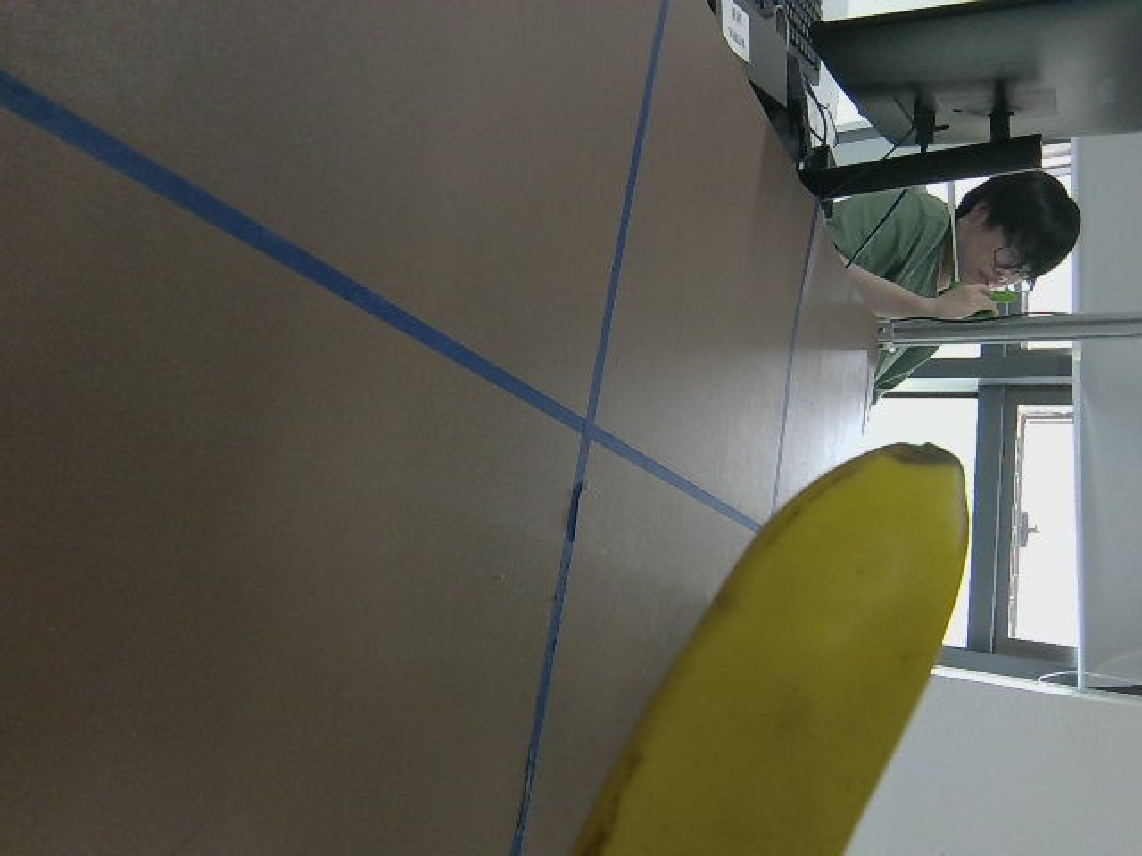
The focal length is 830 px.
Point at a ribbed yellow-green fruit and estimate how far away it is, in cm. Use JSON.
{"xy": [759, 749], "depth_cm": 13.0}
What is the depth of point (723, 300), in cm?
74.9
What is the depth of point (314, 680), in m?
0.361
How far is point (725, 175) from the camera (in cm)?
74.4
